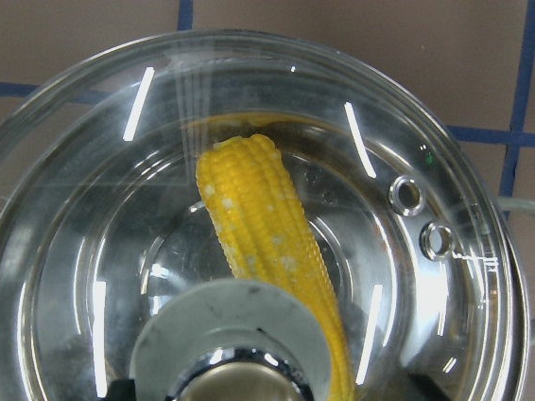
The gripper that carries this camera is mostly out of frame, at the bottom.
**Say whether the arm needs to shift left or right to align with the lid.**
Left.

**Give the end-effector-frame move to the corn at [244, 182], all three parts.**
Left 0.007 m, up 0.073 m and forward 0.063 m.

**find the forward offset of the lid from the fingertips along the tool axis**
0.049 m.

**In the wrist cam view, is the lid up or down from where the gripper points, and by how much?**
Up 0.066 m.

